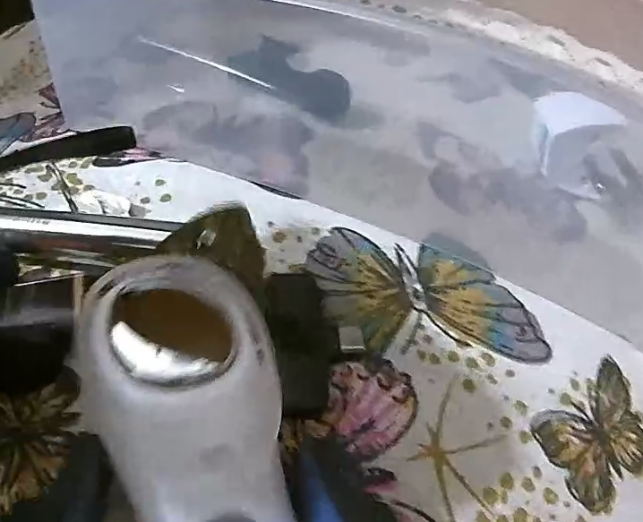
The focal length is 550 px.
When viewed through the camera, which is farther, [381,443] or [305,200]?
[305,200]

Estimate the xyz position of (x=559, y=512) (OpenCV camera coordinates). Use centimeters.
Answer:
(6.4, 6.1, 12.2)

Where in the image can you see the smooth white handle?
(205, 444)

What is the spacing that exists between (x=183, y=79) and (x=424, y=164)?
0.081 metres

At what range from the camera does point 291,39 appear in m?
0.145

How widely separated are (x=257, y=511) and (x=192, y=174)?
0.433ft

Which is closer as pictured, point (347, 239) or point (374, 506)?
point (374, 506)

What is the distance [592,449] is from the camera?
0.134 m

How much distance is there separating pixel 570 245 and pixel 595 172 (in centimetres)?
2.6

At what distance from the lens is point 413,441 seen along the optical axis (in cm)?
13.2

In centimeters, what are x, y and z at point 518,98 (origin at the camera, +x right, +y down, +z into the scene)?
(5.1, -4.1, 13.0)

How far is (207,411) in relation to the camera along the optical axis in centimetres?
9.1

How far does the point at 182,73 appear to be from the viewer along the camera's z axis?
169mm

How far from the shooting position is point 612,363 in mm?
154

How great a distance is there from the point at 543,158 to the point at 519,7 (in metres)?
0.175

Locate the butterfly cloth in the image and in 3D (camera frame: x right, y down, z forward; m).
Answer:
(617, 444), at (0.088, 0.048, 0.136)

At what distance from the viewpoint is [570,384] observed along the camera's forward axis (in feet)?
0.481

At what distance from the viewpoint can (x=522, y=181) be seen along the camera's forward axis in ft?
0.478

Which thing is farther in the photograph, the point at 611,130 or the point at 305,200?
the point at 305,200
